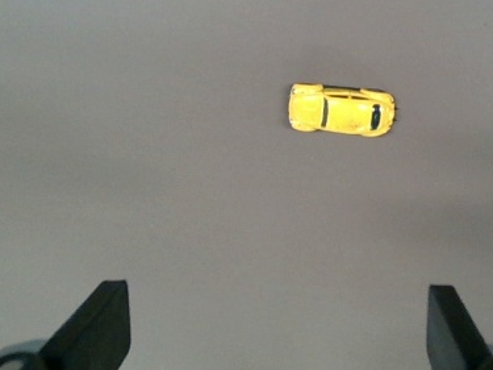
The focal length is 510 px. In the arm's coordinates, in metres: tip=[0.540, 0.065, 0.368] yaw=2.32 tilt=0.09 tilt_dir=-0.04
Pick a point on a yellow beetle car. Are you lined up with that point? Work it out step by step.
Yellow beetle car: pixel (331, 108)
Going straight down, the gripper lands at: (323, 109)
Error right in the image ≈ 0.008 m
Error up in the image ≈ 0.002 m
Image right, in the arm's axes = (cos(yaw), sin(yaw)) = (cos(2.32), sin(2.32)) = (-0.681, 0.732)
Image up, in the arm's axes = (-sin(yaw), cos(yaw)) = (-0.732, -0.681)
Move = error right · image right + error up · image up = 0.008 · (-0.681, 0.732) + 0.002 · (-0.732, -0.681) = (-0.007, 0.004) m
New position = tip + move = (0.540, 0.065) + (-0.007, 0.004) = (0.533, 0.069) m
Length of the move = √((-0.007)² + 0.004²) = 0.008 m
Lined up (within 0.02 m)? 0.008 < 0.02, so yes
